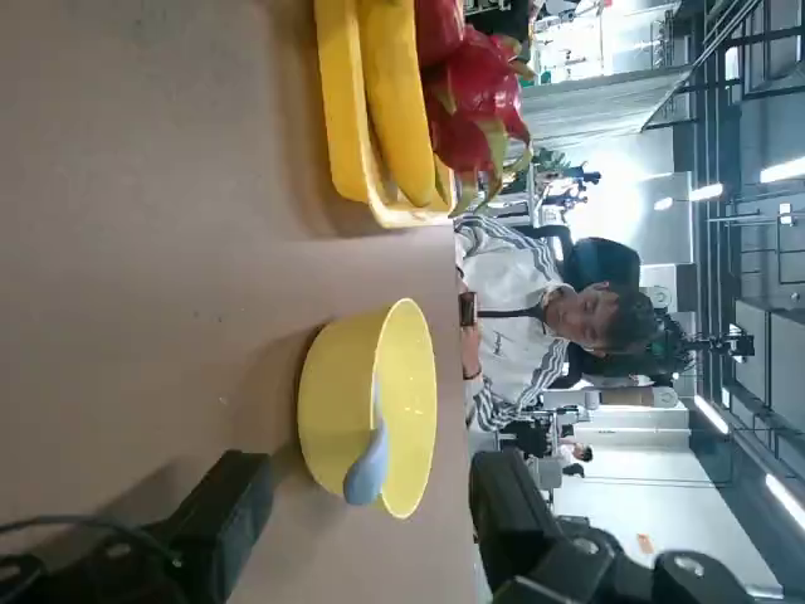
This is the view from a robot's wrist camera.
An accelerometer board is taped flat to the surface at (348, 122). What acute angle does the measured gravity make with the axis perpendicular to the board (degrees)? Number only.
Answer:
60
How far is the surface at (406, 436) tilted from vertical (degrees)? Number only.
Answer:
30
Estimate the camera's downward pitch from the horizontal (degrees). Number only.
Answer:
18
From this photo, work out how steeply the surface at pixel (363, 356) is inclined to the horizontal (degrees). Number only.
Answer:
74
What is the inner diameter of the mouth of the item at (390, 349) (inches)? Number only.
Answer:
4.4
